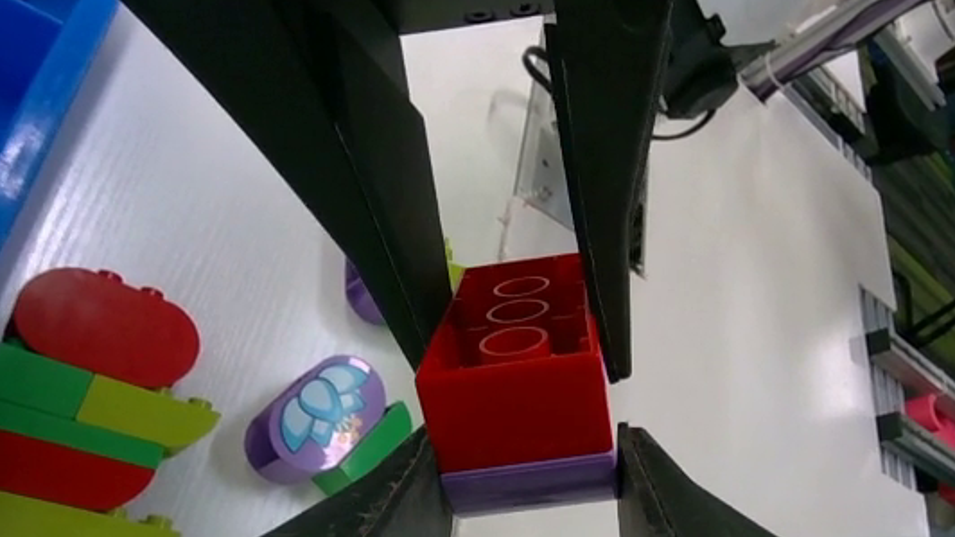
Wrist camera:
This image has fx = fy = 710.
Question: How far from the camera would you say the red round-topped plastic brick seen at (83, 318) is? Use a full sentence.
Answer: The z-distance from the camera to the red round-topped plastic brick seen at (83, 318) is 26.2 centimeters.

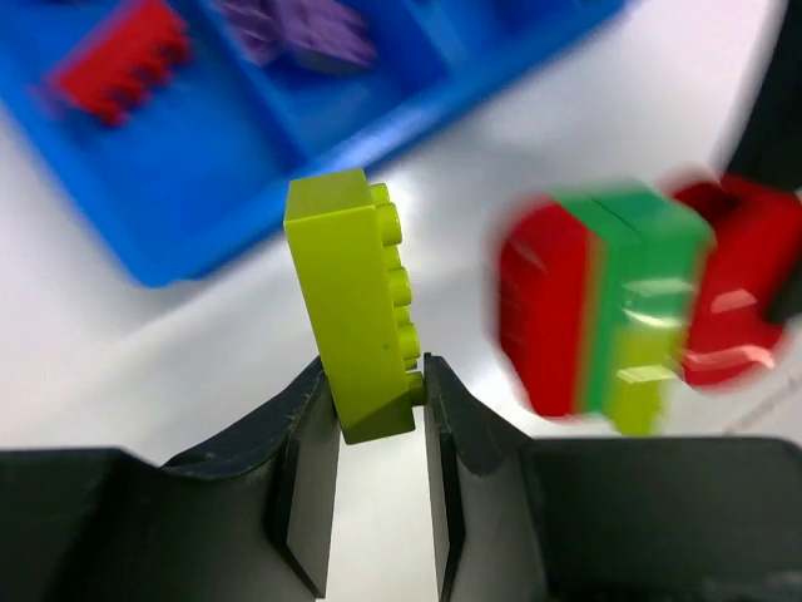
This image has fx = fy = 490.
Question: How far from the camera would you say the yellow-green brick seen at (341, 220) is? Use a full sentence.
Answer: The z-distance from the camera to the yellow-green brick seen at (341, 220) is 10.0 centimeters.

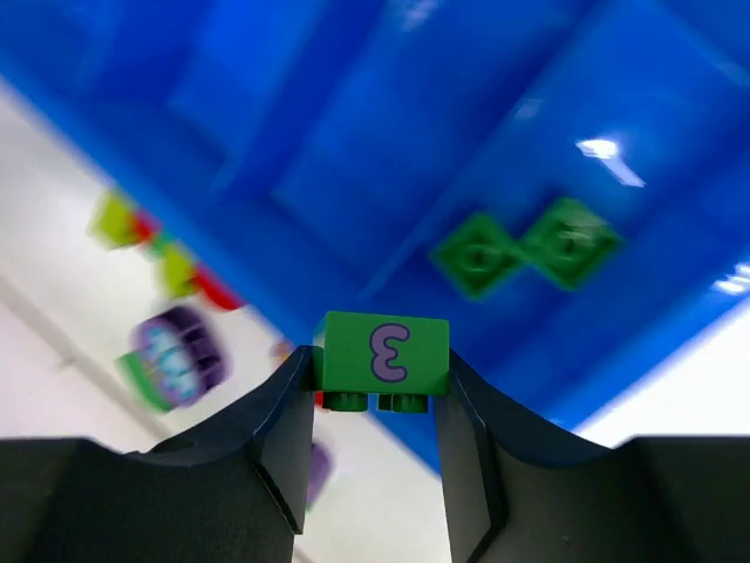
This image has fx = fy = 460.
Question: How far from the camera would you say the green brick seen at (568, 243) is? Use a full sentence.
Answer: The z-distance from the camera to the green brick seen at (568, 243) is 20.7 centimeters.

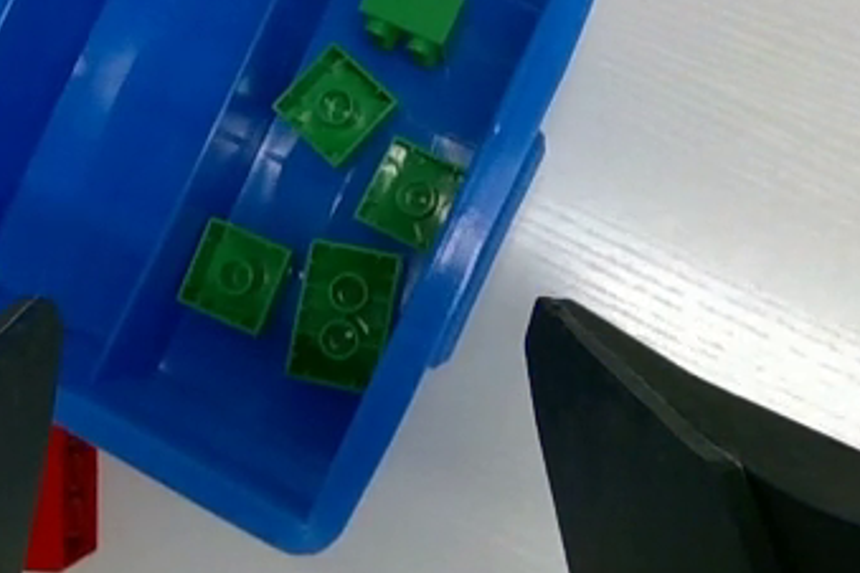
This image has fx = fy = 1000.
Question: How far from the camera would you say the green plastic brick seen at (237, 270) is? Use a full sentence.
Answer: The z-distance from the camera to the green plastic brick seen at (237, 270) is 34.7 centimeters.

